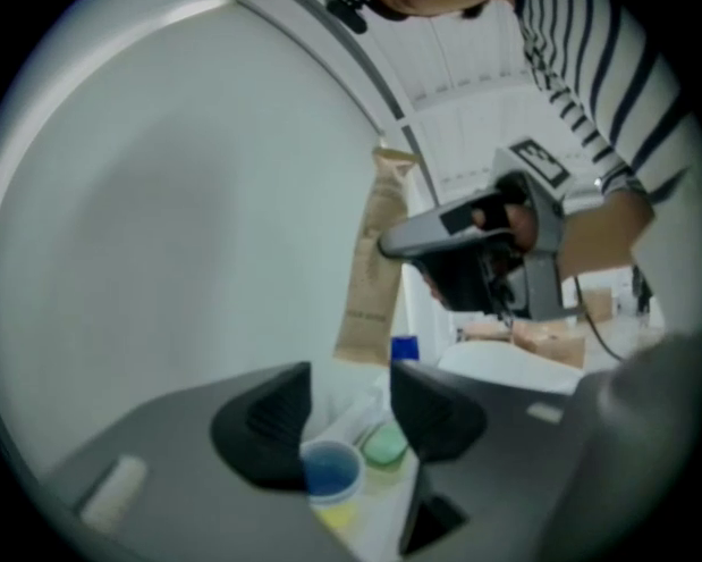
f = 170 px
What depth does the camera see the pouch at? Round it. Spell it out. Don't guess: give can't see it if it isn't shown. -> Six inches.
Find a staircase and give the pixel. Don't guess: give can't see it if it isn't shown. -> can't see it
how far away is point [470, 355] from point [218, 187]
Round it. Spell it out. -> Sixty-one inches.
